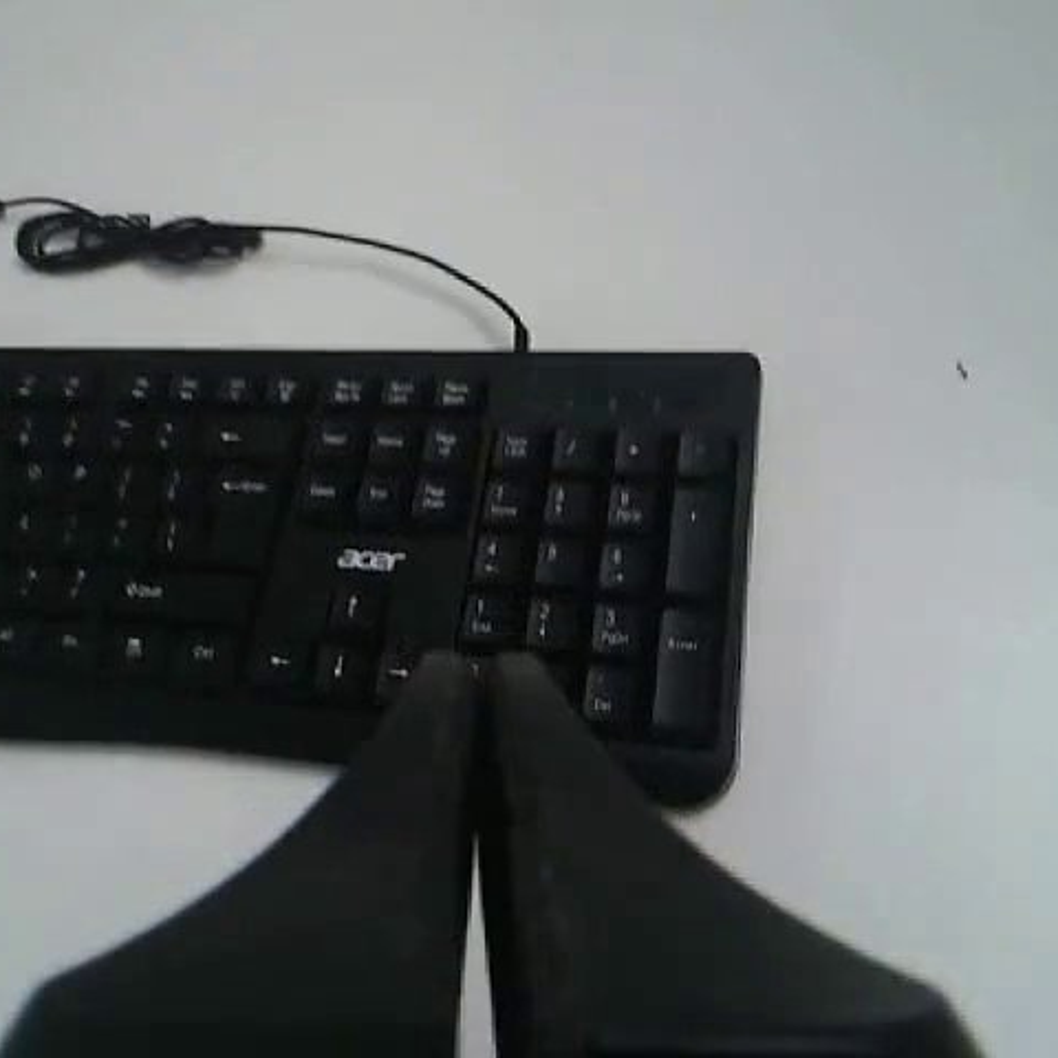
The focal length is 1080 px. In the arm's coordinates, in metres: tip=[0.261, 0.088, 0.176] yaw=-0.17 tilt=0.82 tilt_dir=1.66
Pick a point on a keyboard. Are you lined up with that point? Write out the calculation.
Keyboard: at (29, 545)
Going straight down, the gripper lands at: (645, 905)
Offset right in the image ≈ -0.200 m
Offset up in the image ≈ 0.115 m
Image right, in the arm's axes = (cos(yaw), sin(yaw)) = (cos(-0.17), sin(-0.17)) = (0.986, -0.169)
Image up, in the arm's axes = (-sin(yaw), cos(yaw)) = (0.169, 0.986)
Move = offset right * image right + offset up * image up = -0.200 * (0.986, -0.169) + 0.115 * (0.169, 0.986) = (-0.178, 0.147) m
Target = tip + move = (0.261, 0.088) + (-0.178, 0.147) = (0.083, 0.235) m
Distance to move = sqrt((-0.178)^2 + 0.147^2) = 0.231 m
Lined up (within 0.02 m)? 0.231 >= 0.02, so no
